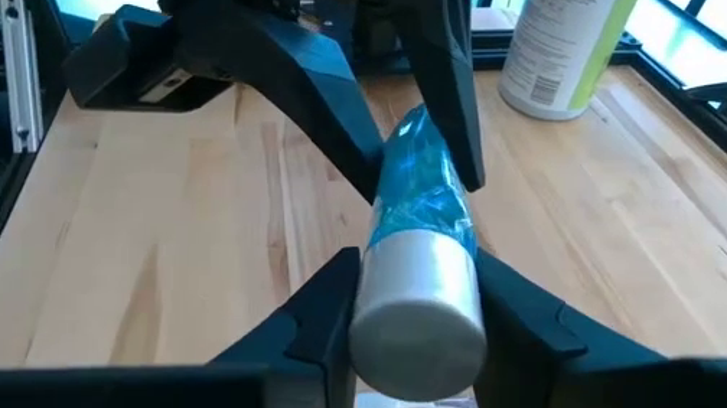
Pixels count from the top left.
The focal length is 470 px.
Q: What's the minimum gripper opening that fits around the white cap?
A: ~0.020m
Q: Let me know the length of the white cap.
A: ~0.029m
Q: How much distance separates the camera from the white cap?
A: ~0.072m
